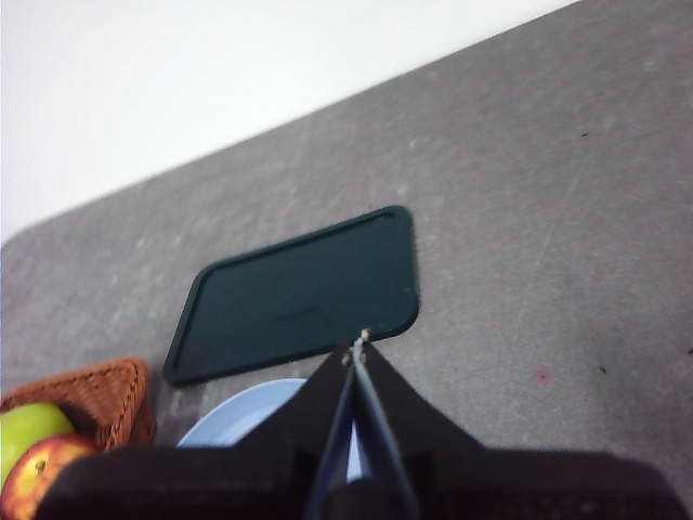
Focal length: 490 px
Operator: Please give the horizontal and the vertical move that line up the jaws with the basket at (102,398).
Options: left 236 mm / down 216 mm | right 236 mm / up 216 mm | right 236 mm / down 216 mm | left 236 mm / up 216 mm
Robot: left 236 mm / down 216 mm
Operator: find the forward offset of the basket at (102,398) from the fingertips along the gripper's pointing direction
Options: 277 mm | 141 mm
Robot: 277 mm
